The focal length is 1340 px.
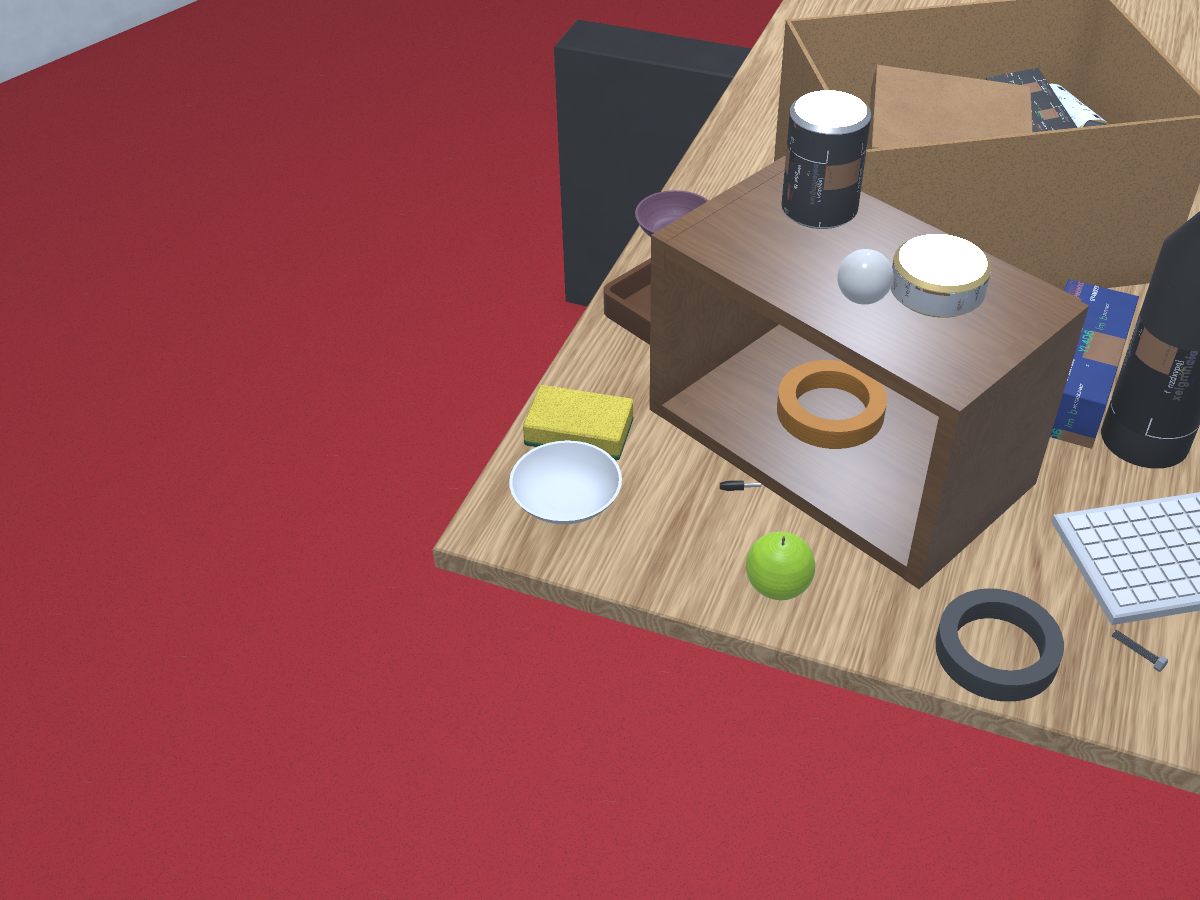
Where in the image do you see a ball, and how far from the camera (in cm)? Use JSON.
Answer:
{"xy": [865, 276], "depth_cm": 116.3}

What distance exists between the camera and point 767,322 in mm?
1488

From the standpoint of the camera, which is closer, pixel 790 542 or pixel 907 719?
pixel 790 542

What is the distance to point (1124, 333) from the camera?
1416 millimetres

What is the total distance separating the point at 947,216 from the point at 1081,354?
8.23 inches

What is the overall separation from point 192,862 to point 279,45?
2.625 meters

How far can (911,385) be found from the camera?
1.122 m

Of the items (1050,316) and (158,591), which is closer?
(1050,316)

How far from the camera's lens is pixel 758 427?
138.9cm

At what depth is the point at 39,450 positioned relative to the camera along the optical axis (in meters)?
2.714

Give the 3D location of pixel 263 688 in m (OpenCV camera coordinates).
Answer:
(-0.573, 0.406, 2.283)

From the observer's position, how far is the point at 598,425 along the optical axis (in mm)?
1378

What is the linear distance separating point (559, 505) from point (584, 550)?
0.062 meters

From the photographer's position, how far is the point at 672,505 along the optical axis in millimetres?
1336

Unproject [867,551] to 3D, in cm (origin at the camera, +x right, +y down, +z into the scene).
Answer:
(25.6, 9.7, 128.2)

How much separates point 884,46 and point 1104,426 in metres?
0.561

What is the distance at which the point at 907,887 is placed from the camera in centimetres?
200.2

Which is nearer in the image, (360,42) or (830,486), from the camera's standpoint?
(830,486)
